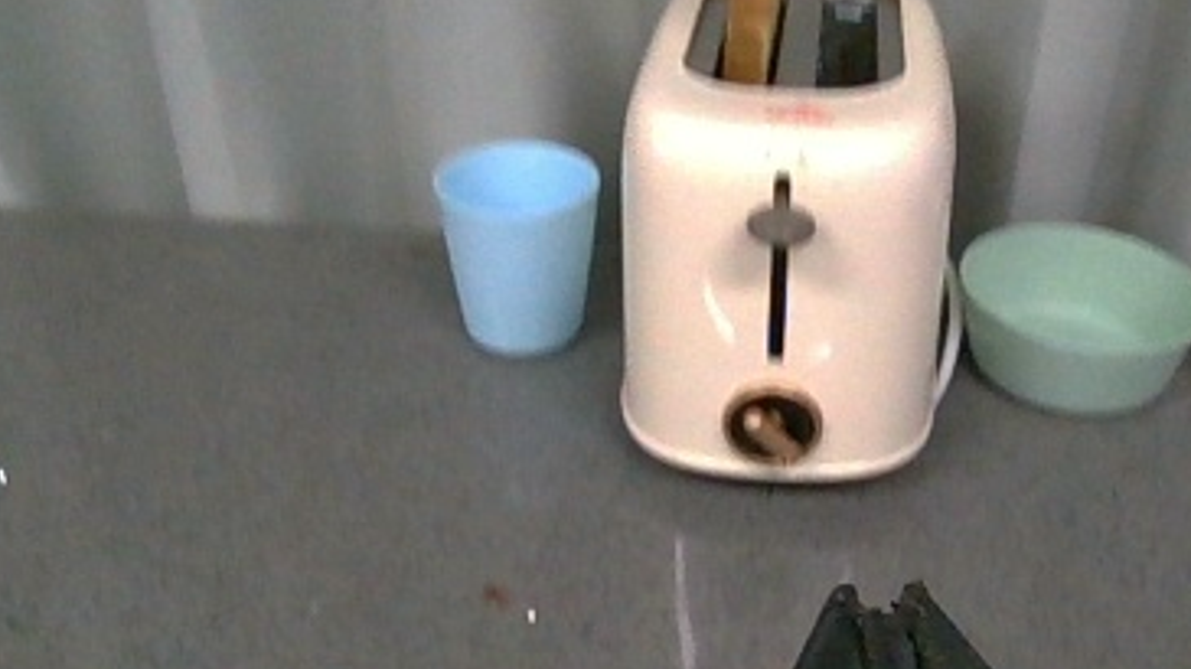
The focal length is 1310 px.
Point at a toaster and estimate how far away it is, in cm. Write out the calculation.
Location: (791, 324)
Edges: (624, 223), (947, 223)
Size in the image = 947 - 624 = 323 px
True size ~ 12.3 cm
Depth = focal length * true size / size in the image = 1310 * 12.3 / 323 = 49.9 cm
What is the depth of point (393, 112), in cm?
73.2
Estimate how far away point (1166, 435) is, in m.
0.603
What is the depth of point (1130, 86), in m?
0.698
